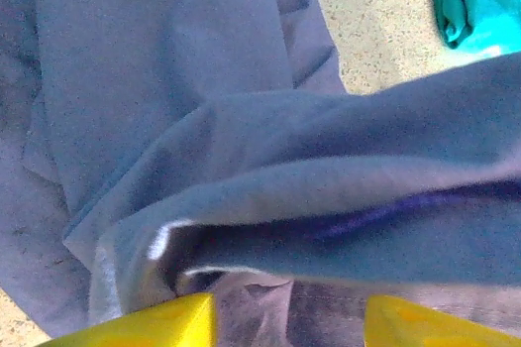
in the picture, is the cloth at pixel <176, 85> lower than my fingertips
No.
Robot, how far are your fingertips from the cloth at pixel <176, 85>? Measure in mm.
Around 147 millimetres, I'd say.
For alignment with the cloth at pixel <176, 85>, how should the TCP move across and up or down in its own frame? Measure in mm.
Move the gripper 61 millimetres to the left and 21 millimetres up.
